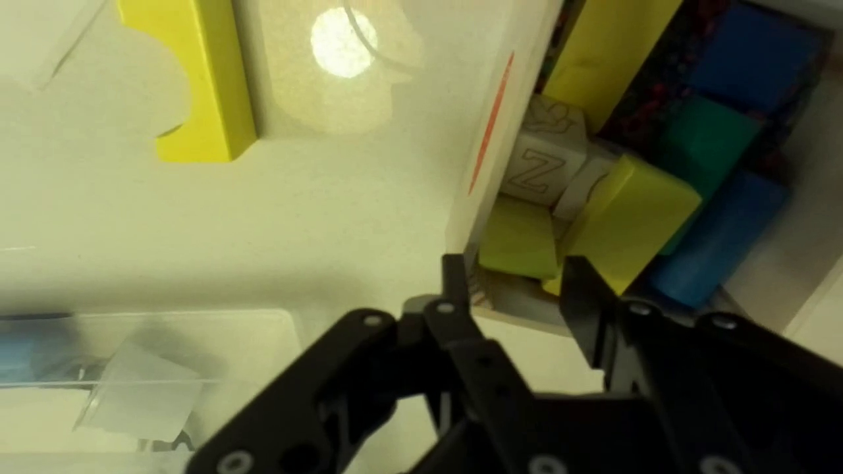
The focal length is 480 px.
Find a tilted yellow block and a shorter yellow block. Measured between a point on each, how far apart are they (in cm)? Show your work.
Tilted yellow block: pixel (631, 217), depth ~ 17.1 cm
Shorter yellow block: pixel (520, 237), depth ~ 18.1 cm
Offset across the image ~ 3.8 cm
Depth offset = 18.1 - 17.1 = 1.0 cm
Total distance = sqrt(offset across the image**2 + depth offset**2) = sqrt(3.8**2 + 1.0**2) = 3.9 cm
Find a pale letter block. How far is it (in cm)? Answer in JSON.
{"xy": [546, 158], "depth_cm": 17.3}
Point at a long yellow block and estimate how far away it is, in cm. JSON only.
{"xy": [610, 58], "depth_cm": 17.4}
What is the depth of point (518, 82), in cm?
14.1
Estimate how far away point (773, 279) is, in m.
0.192
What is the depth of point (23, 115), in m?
0.217
